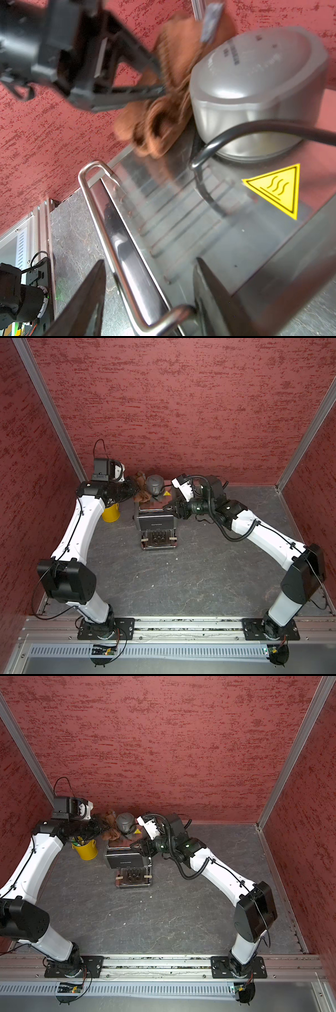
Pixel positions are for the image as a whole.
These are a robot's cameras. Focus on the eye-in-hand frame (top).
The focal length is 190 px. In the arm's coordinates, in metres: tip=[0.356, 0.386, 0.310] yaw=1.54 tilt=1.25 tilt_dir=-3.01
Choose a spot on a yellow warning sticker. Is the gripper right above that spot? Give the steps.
Yellow warning sticker: at (278, 188)
Where the gripper would land: (159, 281)
Error right in the picture ≈ 0.076 m
Error up in the picture ≈ 0.037 m
Picture right, in the arm's axes = (cos(yaw), sin(yaw)) = (cos(1.54), sin(1.54)) = (0.031, 1.000)
Picture up, in the arm's axes = (-sin(yaw), cos(yaw)) = (-1.000, 0.031)
Move = error right * picture right + error up * picture up = 0.076 * (0.031, 1.000) + 0.037 * (-1.000, 0.031) = (-0.035, 0.077) m
Target = tip + move = (0.356, 0.386) + (-0.035, 0.077) = (0.321, 0.463) m
Length of the move = sqrt((-0.035)^2 + 0.077^2) = 0.085 m
Lined up (within 0.02 m)? 0.085 >= 0.02, so no
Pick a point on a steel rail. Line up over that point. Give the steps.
Steel rail: at (102, 228)
Where the gripper would land: (159, 281)
Error right in the picture ≈ -0.035 m
Error up in the picture ≈ 0.029 m
Picture right, in the arm's axes = (cos(yaw), sin(yaw)) = (cos(1.54), sin(1.54)) = (0.031, 1.000)
Picture up, in the arm's axes = (-sin(yaw), cos(yaw)) = (-1.000, 0.031)
Move = error right * picture right + error up * picture up = -0.035 * (0.031, 1.000) + 0.029 * (-1.000, 0.031) = (-0.030, -0.034) m
Target = tip + move = (0.356, 0.386) + (-0.030, -0.034) = (0.326, 0.352) m
Length of the move = sqrt((-0.030)^2 + (-0.034)^2) = 0.045 m
Lined up before moving (within 0.02 m)? 0.045 >= 0.02, so no
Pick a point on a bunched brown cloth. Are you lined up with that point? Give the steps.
Bunched brown cloth: at (159, 116)
Where the gripper would land: (159, 281)
Error right in the picture ≈ 0.013 m
Error up in the picture ≈ 0.114 m
Picture right, in the arm's axes = (cos(yaw), sin(yaw)) = (cos(1.54), sin(1.54)) = (0.031, 1.000)
Picture up, in the arm's axes = (-sin(yaw), cos(yaw)) = (-1.000, 0.031)
Move = error right * picture right + error up * picture up = 0.013 * (0.031, 1.000) + 0.114 * (-1.000, 0.031) = (-0.114, 0.017) m
Target = tip + move = (0.356, 0.386) + (-0.114, 0.017) = (0.242, 0.403) m
Length of the move = sqrt((-0.114)^2 + 0.017^2) = 0.115 m
Lined up (within 0.02 m)? 0.115 >= 0.02, so no
